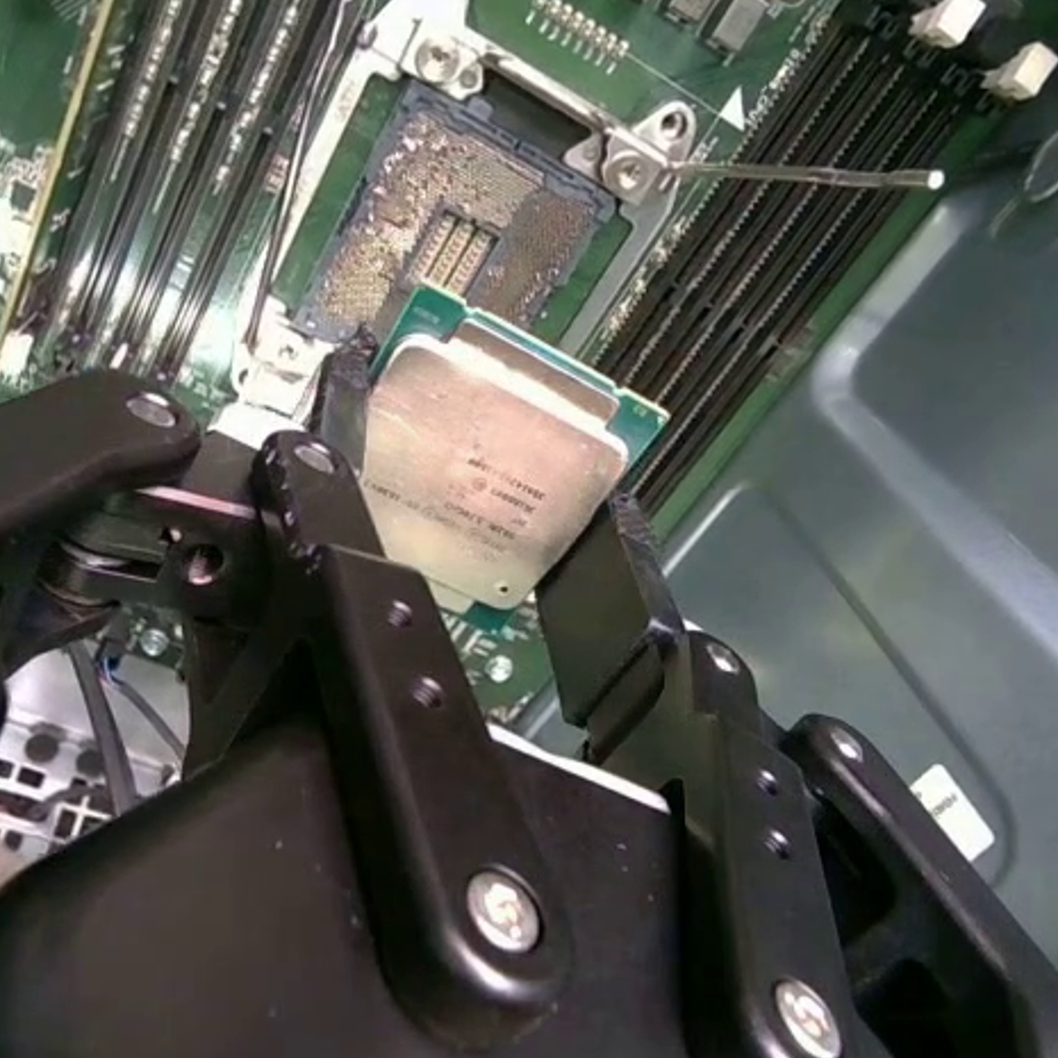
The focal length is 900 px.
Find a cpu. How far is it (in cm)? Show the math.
Location: (508, 449)
Edge pixels: (366, 392), (589, 521)
Size in the image = sqrt((589 - 366)^2 + (521 - 392)^2) = 258 px
Physical size ≈ 4.3 cm
Distance from the camera = focal length * physical size / size in the image = 900 * 4.3 / 258 = 15.0 cm
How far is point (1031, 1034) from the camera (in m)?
0.082
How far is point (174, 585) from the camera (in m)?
0.107
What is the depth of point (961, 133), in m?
0.191
